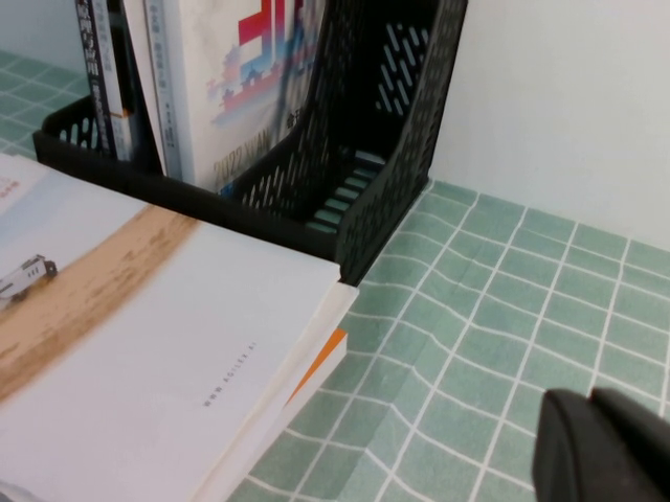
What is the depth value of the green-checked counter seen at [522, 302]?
Approx. 50.7 centimetres.
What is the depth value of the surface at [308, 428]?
Approx. 39.3 centimetres.
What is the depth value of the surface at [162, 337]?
Approx. 35.5 centimetres.
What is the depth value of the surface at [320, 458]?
Approx. 37.4 centimetres.
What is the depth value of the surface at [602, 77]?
Approx. 52.2 centimetres.
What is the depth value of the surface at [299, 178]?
Approx. 52.4 centimetres.
